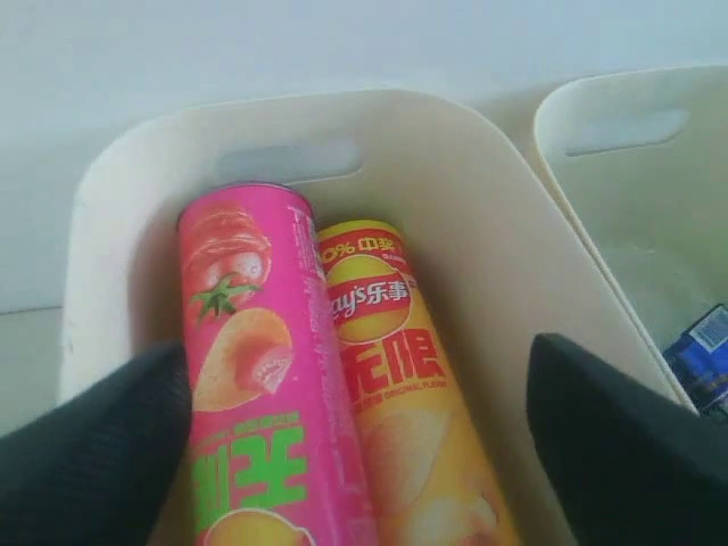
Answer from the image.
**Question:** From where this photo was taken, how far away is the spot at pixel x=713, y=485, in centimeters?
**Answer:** The z-distance from the camera to the spot at pixel x=713, y=485 is 6.2 centimeters.

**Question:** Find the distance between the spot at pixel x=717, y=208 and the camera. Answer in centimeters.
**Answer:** The distance from the camera to the spot at pixel x=717, y=208 is 33.9 centimeters.

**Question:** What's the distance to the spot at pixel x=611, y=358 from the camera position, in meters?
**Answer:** The camera sees the spot at pixel x=611, y=358 at a depth of 0.192 meters.

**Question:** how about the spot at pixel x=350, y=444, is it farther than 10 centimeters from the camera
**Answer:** yes

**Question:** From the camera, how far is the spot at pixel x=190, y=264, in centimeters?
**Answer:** From where the picture was taken, the spot at pixel x=190, y=264 is about 24.8 centimeters away.

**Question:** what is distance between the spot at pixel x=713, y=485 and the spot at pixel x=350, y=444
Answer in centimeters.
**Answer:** Straight-line distance, the spot at pixel x=713, y=485 to the spot at pixel x=350, y=444: 17.2 centimeters.

